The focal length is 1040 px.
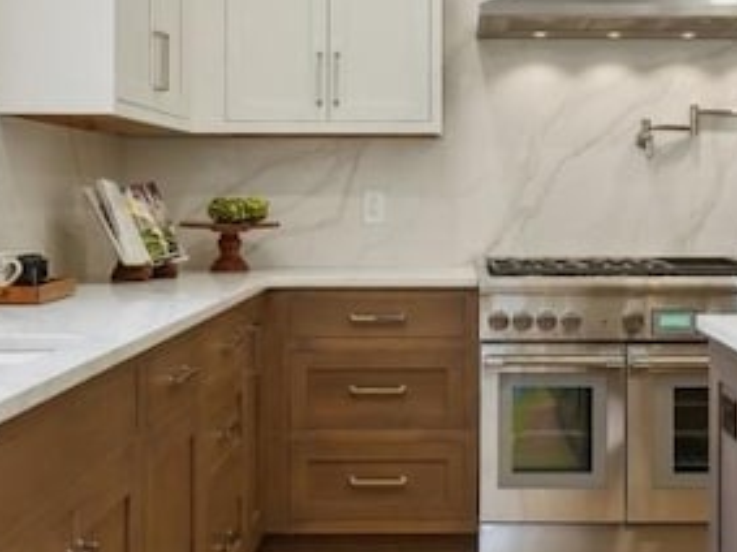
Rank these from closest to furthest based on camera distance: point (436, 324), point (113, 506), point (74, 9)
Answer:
1. point (113, 506)
2. point (74, 9)
3. point (436, 324)

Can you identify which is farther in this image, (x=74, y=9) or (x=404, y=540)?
(x=404, y=540)

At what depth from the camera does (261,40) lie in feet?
11.7

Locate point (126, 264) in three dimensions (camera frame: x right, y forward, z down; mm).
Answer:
(-716, 3213, -40)

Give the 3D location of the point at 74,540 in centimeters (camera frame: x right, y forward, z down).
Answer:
(-45, 171, 41)

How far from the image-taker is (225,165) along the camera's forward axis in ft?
12.9

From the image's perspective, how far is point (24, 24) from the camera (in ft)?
9.22

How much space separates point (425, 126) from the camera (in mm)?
3541

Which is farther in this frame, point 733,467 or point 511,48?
point 511,48

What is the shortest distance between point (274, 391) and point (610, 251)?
138 cm

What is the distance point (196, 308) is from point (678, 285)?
1532 mm

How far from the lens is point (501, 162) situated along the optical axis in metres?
3.88

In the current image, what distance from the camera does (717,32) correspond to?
3.62 m

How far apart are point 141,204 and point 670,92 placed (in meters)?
1.95

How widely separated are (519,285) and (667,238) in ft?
3.04

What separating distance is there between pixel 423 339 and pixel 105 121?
1177mm

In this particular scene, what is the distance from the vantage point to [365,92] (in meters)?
3.55

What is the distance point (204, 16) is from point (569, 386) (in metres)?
1.74

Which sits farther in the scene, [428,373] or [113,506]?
[428,373]

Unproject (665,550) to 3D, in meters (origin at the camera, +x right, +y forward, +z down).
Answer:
(0.93, 3.24, 0.86)

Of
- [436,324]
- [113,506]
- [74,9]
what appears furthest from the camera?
[436,324]

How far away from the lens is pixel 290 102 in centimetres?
358

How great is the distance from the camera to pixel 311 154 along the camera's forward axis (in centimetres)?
393
